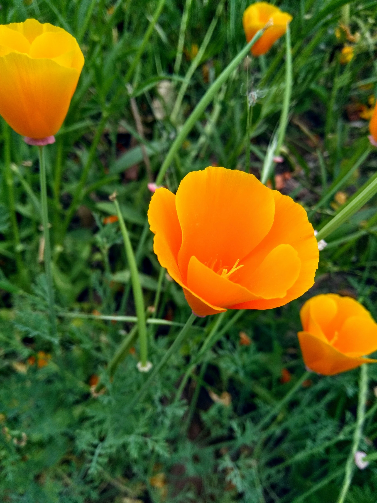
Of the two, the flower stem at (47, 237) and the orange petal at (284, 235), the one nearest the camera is the orange petal.
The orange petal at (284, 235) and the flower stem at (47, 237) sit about 3.7 in from each other.
